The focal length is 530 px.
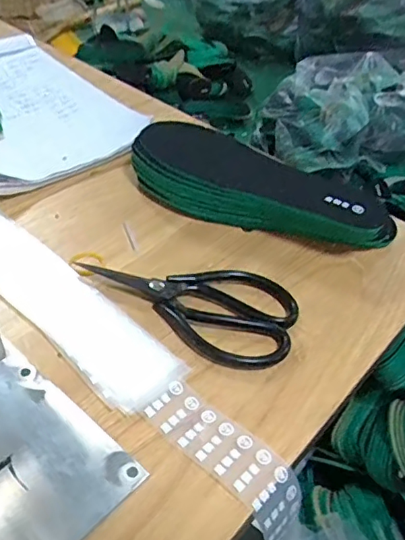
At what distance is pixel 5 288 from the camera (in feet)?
1.468

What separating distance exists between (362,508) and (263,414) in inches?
25.03

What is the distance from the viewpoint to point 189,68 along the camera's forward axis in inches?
93.28

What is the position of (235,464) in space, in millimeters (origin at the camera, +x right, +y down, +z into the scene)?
(22, 129, 345)

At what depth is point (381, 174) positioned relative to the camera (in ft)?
6.747

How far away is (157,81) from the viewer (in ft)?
7.025

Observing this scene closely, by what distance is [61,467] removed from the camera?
1.096 ft

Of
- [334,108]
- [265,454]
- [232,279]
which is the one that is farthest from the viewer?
[334,108]

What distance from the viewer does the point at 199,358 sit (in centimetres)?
41.1

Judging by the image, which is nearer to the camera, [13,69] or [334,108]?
[13,69]

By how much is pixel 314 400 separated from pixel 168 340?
0.122 meters

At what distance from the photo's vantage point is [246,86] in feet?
8.186

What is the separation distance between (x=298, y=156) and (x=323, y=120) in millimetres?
144

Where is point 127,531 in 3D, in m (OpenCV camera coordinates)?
(-0.045, 0.158, 0.309)

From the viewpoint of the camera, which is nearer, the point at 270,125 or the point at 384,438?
the point at 384,438

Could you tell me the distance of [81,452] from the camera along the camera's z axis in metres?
0.343

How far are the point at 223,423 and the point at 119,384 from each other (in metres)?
0.080

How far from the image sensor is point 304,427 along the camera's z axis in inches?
14.91

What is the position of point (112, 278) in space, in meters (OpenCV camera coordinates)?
(-0.078, 0.007, 0.456)

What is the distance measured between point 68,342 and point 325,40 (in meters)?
2.663

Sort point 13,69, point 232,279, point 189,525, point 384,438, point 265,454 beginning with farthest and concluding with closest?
point 384,438 → point 13,69 → point 232,279 → point 265,454 → point 189,525

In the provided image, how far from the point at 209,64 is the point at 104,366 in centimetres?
233.8

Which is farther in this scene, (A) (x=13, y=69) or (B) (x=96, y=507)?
(A) (x=13, y=69)
